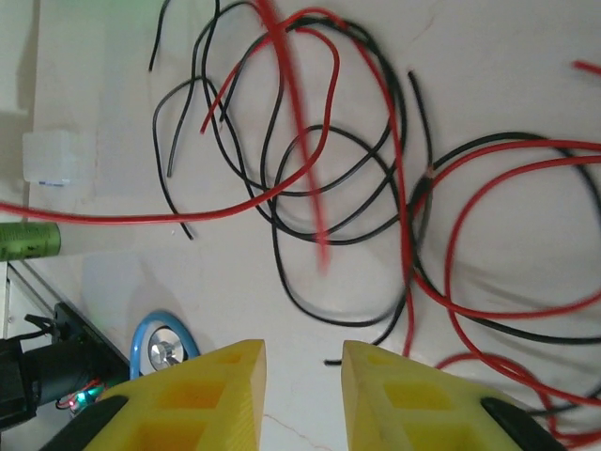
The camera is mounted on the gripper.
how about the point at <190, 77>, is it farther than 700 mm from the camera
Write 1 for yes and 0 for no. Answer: 0
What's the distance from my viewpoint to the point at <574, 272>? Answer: 163 mm.
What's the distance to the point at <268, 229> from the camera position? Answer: 271 mm.
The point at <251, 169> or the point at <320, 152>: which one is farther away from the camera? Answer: The point at <251, 169>.
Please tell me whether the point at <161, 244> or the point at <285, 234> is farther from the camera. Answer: The point at <161, 244>.
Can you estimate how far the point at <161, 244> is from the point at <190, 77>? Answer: 155 mm.
